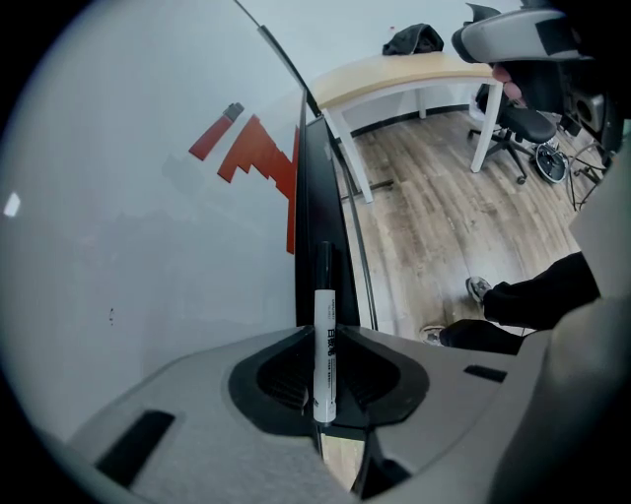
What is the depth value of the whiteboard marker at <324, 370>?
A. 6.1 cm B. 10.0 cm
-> B
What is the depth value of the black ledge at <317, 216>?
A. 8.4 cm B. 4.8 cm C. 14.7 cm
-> C
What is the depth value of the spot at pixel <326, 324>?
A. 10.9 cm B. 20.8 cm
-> A
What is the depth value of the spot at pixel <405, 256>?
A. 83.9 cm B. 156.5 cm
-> A
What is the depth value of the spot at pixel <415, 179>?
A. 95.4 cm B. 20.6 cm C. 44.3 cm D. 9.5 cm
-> A
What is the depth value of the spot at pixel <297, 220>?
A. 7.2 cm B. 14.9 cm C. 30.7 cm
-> B
